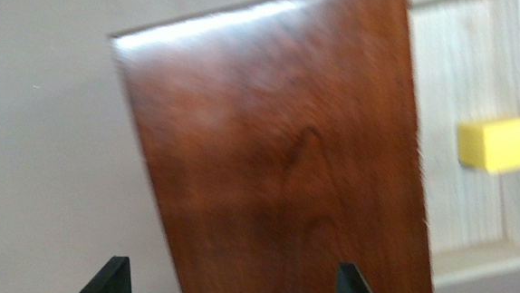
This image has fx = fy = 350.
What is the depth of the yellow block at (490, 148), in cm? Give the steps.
Physical size: about 5.5 cm
Endpoints: (489, 121), (492, 173)
Apparent size = sqrt((492 - 489)^2 + (173 - 121)^2) = 52 px
Distance from the camera = focal length * physical size / apparent size = 350 * 5.5 / 52 = 37.0 cm
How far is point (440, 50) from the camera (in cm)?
39.0
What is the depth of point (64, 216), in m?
0.561
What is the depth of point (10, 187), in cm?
55.3
